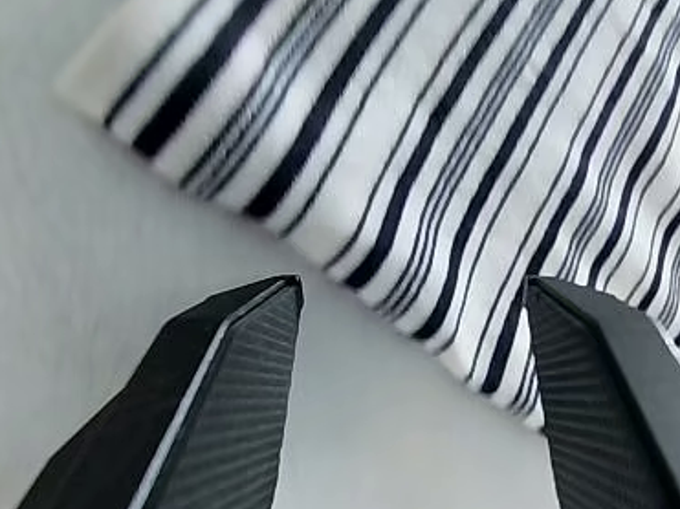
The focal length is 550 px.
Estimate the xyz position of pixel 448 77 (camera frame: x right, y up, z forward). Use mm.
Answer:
(22, 36, 111)

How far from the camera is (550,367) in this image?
3.18 inches

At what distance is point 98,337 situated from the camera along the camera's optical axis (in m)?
0.10

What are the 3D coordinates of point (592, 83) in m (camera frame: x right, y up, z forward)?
(0.063, 0.043, 0.131)

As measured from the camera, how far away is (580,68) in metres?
0.13

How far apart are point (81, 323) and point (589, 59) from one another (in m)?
0.12

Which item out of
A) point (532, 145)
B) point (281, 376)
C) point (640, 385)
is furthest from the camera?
point (532, 145)

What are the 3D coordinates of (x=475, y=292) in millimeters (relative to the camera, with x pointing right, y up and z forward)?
(29, -8, 115)

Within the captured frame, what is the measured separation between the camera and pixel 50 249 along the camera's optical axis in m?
0.10

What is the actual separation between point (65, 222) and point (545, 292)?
0.251 ft

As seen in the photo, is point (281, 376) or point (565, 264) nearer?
point (281, 376)

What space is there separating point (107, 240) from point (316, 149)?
0.121 feet

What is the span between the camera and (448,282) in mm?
112

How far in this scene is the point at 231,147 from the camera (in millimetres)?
92

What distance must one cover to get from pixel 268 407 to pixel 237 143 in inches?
1.63

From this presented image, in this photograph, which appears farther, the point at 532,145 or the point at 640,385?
the point at 532,145

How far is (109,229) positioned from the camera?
9.7 cm

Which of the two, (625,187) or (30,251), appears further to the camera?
(625,187)

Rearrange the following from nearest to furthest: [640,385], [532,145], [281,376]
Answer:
[640,385] < [281,376] < [532,145]

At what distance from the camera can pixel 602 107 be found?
0.13 meters

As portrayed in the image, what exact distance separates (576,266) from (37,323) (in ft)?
0.36

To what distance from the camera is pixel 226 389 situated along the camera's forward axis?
71 mm
